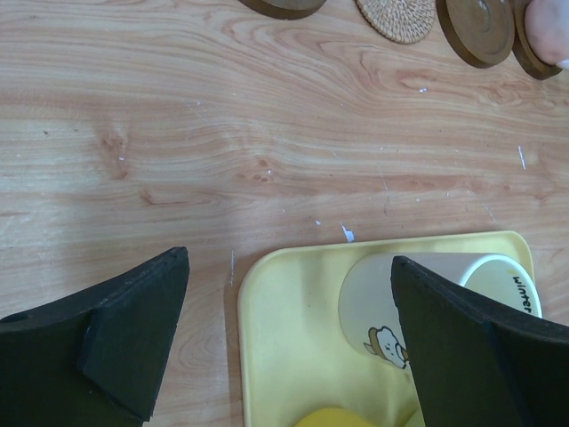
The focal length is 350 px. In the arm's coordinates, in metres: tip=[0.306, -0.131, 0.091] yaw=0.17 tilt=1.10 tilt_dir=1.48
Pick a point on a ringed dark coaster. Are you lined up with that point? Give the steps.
Ringed dark coaster: pixel (478, 28)
Spot straight below the gripper: (232, 263)
Error right in the picture: about 0.241 m
Error up in the picture: about 0.244 m
Picture right, in the arm's axes = (cos(yaw), sin(yaw)) = (cos(0.17), sin(0.17)) = (0.986, 0.169)
Picture up, in the arm's axes = (-sin(yaw), cos(yaw)) = (-0.169, 0.986)
Move = error right * picture right + error up * picture up = 0.241 * (0.986, 0.169) + 0.244 * (-0.169, 0.986) = (0.196, 0.281) m
Goal = tip + move = (0.306, -0.131) + (0.196, 0.281) = (0.502, 0.150) m
Distance to move = sqrt(0.196^2 + 0.281^2) = 0.343 m
Lined up (within 0.02 m)? 0.343 >= 0.02, so no
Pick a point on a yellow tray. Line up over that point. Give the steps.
Yellow tray: pixel (300, 369)
Spot straight below the gripper: (232, 263)
Error right in the picture: about 0.051 m
Error up in the picture: about -0.069 m
Picture right, in the arm's axes = (cos(yaw), sin(yaw)) = (cos(0.17), sin(0.17)) = (0.986, 0.169)
Picture up, in the arm's axes = (-sin(yaw), cos(yaw)) = (-0.169, 0.986)
Move = error right * picture right + error up * picture up = 0.051 * (0.986, 0.169) + (-0.069) * (-0.169, 0.986) = (0.062, -0.059) m
Goal = tip + move = (0.306, -0.131) + (0.062, -0.059) = (0.368, -0.190) m
Distance to move = sqrt(0.062^2 + (-0.059)^2) = 0.086 m
Already lined up (within 0.02 m)? 0.086 >= 0.02, so no
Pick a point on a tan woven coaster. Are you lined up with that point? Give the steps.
Tan woven coaster: pixel (405, 21)
Spot straight below the gripper: (232, 263)
Error right in the picture: about 0.142 m
Error up in the picture: about 0.216 m
Picture right, in the arm's axes = (cos(yaw), sin(yaw)) = (cos(0.17), sin(0.17)) = (0.986, 0.169)
Picture up, in the arm's axes = (-sin(yaw), cos(yaw)) = (-0.169, 0.986)
Move = error right * picture right + error up * picture up = 0.142 * (0.986, 0.169) + 0.216 * (-0.169, 0.986) = (0.104, 0.237) m
Goal = tip + move = (0.306, -0.131) + (0.104, 0.237) = (0.410, 0.106) m
Distance to move = sqrt(0.104^2 + 0.237^2) = 0.259 m
Lined up (within 0.02 m)? 0.259 >= 0.02, so no
